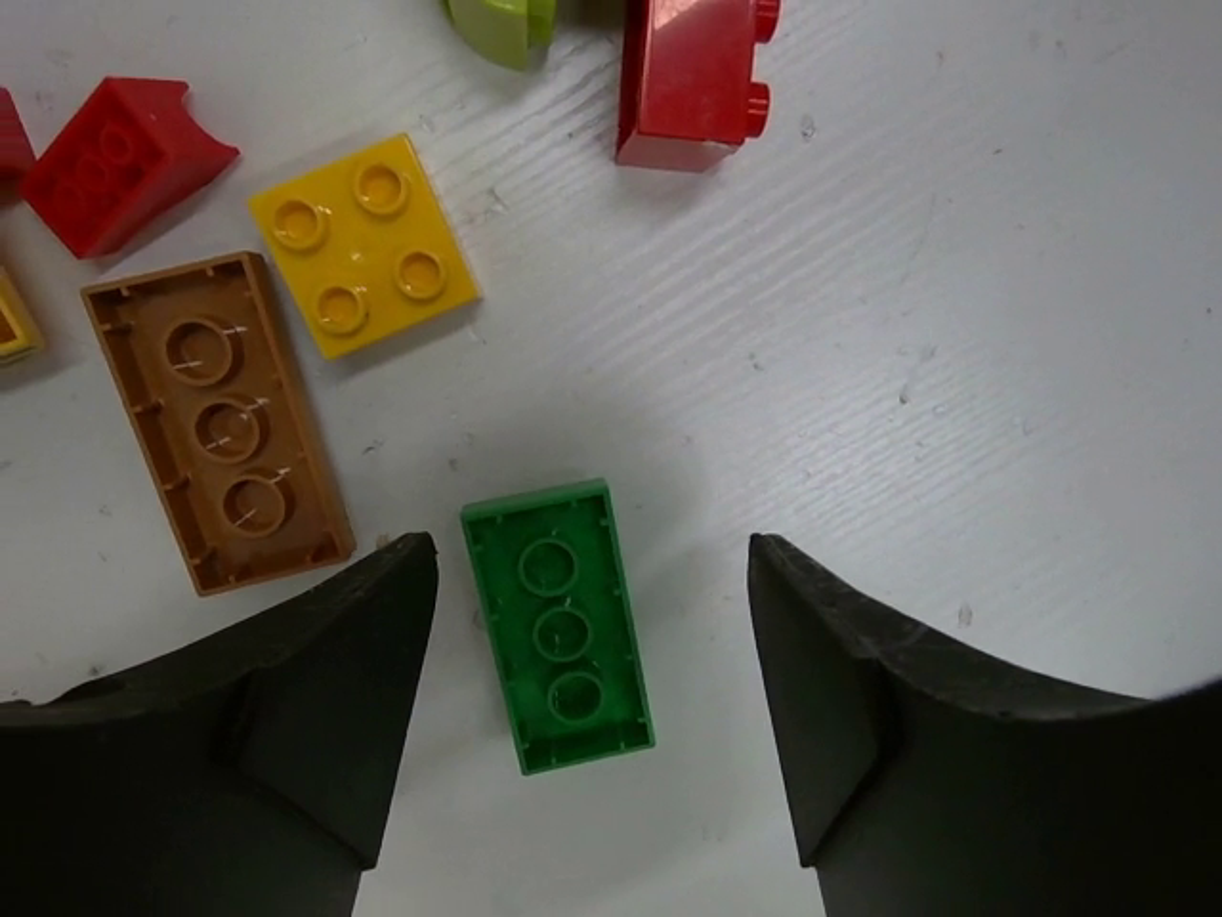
> If I'm looking through this camera, how far away is the yellow brick at (367, 253)? A rough figure will do.
14 cm
> If I'm looking through this camera, how far away is the green brick at (545, 545)? A rough figure will do.
16 cm
> the green brick at (545, 545), width
A rough figure will do.
3 cm
> From this photo, how wide is the yellow brick at (367, 253)? A rough figure will do.
3 cm
> Kindly provide the distance between the yellow brick at (367, 253) and the green brick at (545, 545). A rough figure will do.
7 cm
